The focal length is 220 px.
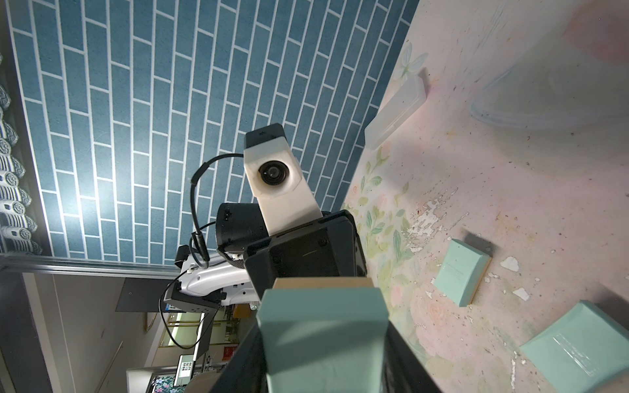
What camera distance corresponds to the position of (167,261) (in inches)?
29.47

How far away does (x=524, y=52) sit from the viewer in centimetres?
31.9

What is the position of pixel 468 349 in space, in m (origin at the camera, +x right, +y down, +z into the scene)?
(0.223, 0.201, 0.326)

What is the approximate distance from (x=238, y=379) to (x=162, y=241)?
2.657ft

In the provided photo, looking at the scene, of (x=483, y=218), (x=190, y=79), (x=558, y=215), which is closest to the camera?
(x=558, y=215)

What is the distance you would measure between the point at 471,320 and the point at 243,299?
41.0cm

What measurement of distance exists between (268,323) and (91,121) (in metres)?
0.739

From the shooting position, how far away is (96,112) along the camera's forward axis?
0.527m

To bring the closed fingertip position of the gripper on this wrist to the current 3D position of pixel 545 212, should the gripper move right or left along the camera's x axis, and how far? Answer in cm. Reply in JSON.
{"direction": "right", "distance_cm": 27.9}

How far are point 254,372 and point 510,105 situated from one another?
1.439 feet

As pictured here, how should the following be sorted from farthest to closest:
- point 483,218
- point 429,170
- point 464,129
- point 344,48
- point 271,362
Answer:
point 344,48
point 429,170
point 464,129
point 483,218
point 271,362

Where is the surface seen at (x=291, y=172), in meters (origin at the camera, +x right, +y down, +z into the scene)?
(-0.017, -0.019, 0.148)

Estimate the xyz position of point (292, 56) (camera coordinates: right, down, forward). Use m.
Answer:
(-0.064, -0.358, 0.578)

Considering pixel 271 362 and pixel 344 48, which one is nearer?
pixel 271 362

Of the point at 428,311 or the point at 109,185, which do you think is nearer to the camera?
the point at 428,311

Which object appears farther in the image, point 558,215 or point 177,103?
point 177,103

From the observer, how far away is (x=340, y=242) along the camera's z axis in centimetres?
16.8

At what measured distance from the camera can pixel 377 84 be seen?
66.2 centimetres

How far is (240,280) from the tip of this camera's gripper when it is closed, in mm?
364

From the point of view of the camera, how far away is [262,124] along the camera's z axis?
0.633 meters

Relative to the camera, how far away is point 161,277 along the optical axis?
738 millimetres

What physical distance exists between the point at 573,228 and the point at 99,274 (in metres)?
1.082

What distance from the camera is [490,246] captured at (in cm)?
32.0

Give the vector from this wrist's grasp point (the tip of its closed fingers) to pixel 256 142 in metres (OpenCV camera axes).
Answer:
(-0.041, -0.088, 0.053)

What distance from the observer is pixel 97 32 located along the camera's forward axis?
468mm

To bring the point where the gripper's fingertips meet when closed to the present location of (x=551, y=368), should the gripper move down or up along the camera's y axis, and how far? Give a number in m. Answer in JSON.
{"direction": "down", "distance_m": 0.107}

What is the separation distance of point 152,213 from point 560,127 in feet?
2.945
